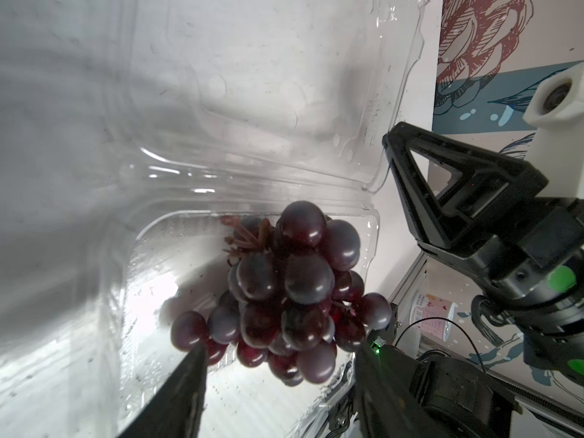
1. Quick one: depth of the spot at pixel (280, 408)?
The depth is 9.0 inches.
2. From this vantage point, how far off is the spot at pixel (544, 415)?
Roughly 20.1 inches.
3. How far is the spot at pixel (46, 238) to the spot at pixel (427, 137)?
approx 8.2 inches
